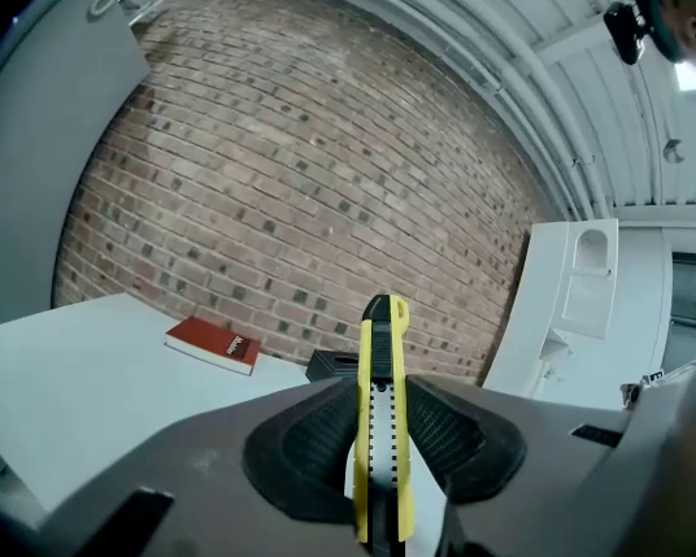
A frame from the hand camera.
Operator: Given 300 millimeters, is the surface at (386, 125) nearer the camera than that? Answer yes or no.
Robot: no
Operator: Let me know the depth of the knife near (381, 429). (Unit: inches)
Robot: The depth is 3.4 inches.
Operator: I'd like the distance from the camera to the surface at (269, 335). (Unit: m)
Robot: 0.633 meters.
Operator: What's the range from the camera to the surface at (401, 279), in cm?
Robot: It's 75.5 centimeters away.
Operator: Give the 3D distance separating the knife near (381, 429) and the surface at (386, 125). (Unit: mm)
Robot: Somewhere around 939 millimeters.
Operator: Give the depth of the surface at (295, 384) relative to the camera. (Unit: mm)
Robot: Close to 518 millimeters.
